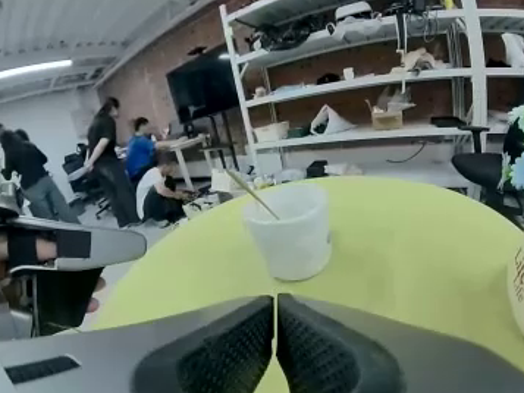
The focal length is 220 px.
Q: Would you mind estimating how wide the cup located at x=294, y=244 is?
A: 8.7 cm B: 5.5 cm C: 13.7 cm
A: A
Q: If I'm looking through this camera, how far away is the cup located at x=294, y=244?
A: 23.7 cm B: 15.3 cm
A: A
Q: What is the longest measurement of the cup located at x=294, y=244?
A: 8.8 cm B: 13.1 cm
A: B
